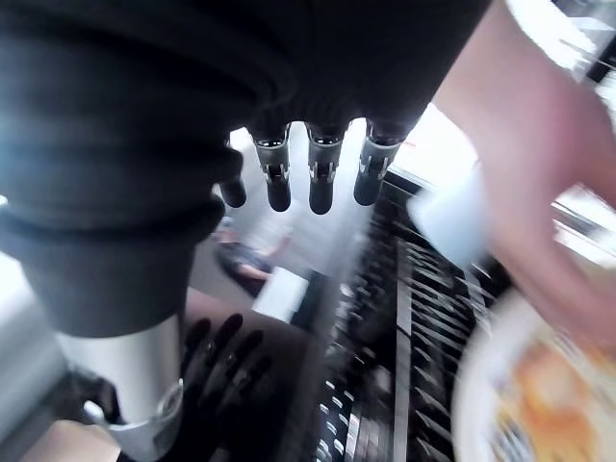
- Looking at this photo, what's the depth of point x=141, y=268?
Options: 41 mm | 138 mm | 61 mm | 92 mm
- 61 mm
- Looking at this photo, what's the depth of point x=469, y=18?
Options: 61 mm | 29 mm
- 61 mm
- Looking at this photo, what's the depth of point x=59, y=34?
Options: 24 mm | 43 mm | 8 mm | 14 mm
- 43 mm
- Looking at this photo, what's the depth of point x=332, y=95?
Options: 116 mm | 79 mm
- 79 mm
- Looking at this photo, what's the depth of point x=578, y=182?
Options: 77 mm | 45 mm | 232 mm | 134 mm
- 134 mm
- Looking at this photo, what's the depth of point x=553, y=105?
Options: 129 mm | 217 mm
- 129 mm
